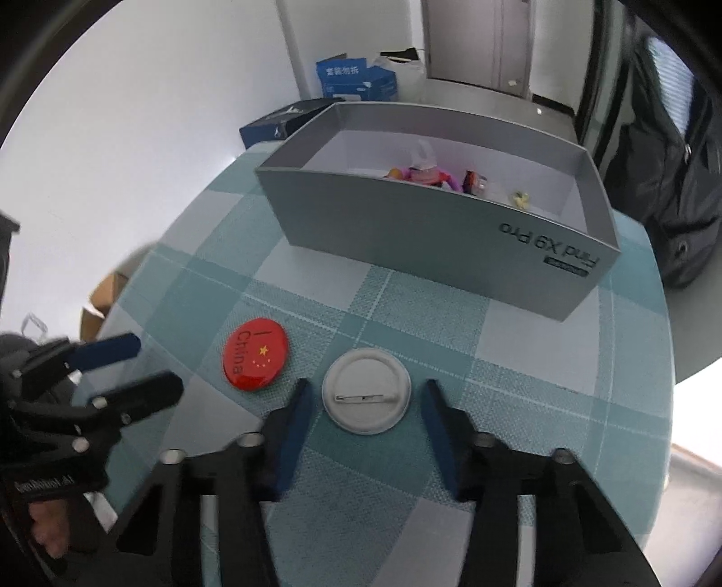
Query: Is the grey box located at 433,235 nearer the camera than the jewelry located at 424,174, or is it the reverse?
Result: the grey box
Query: Relative to the camera, is the red badge located at 255,353 farther off than the spot at pixel 242,450?
Result: yes
Query: Quick one: depth of the checked table located at 533,325?
Result: about 5.3 inches
Query: Identify whichever of the white badge located at 367,391 and the spot at pixel 381,146 lies farther from the camera.
Result: the spot at pixel 381,146
Query: Depth of the spot at pixel 196,131 from the viewer?
Result: about 26.3 inches
Query: I want to know how far the spot at pixel 563,308 is from the camera.
Result: about 4.8 inches
Query: How far away does the spot at pixel 186,412 sit from the point where this was shot?
Result: about 5.2 inches
